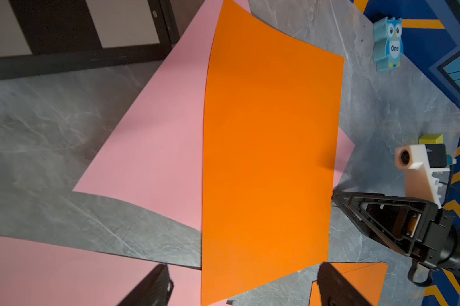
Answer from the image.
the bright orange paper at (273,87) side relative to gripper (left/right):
right
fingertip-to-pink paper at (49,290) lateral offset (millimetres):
left: 159
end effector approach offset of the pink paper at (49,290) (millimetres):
34
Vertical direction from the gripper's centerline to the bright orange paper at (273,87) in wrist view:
up
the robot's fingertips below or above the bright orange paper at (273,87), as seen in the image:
below
